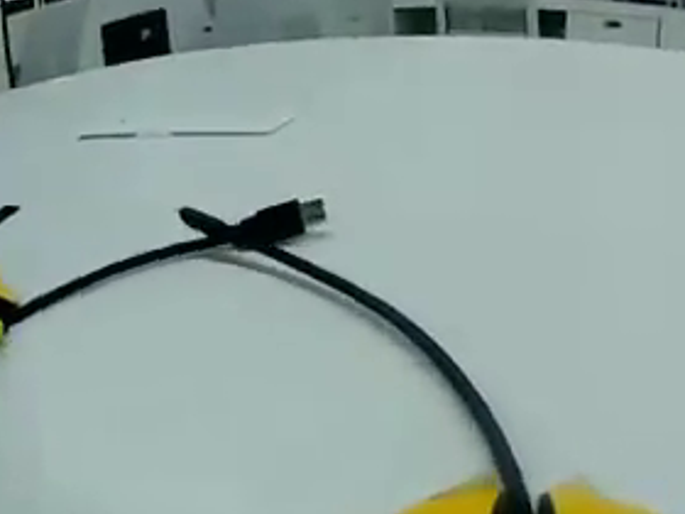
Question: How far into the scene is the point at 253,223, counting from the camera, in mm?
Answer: Approximately 264mm.

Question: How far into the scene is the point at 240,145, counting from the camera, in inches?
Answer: Approximately 16.2in.

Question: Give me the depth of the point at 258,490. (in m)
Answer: Approximately 0.139m.

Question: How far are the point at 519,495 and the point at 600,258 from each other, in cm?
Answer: Approximately 13.8cm.

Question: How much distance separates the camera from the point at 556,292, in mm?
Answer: Approximately 194mm.

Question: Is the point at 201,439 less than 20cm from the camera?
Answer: Yes.

